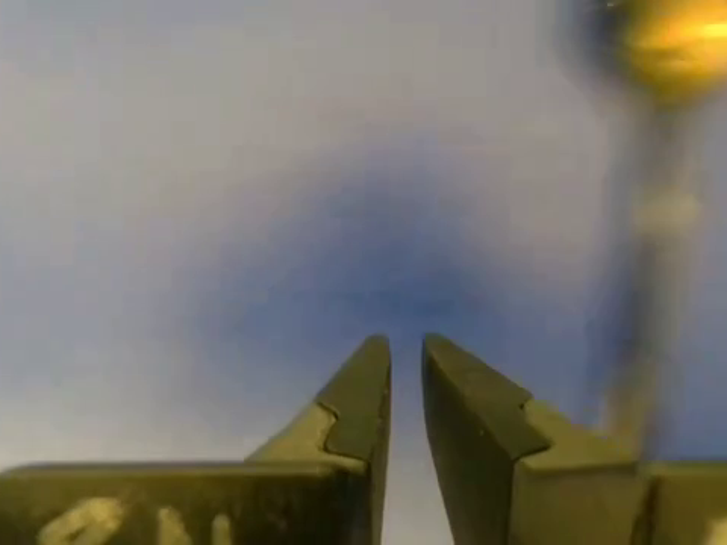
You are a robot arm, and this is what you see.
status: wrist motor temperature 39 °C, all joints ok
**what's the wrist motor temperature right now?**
39 °C

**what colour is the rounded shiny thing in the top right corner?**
yellow-gold

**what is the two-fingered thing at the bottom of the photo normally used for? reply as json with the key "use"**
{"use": "gripping and picking up objects"}

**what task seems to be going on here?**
can't tell, the gripper's just over a pale surface

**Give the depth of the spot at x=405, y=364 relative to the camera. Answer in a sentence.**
The spot at x=405, y=364 has a depth from the camera of 0.122 m.

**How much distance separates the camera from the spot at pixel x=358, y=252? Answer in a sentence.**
From the viewpoint of this photo, the spot at pixel x=358, y=252 is 0.120 m away.

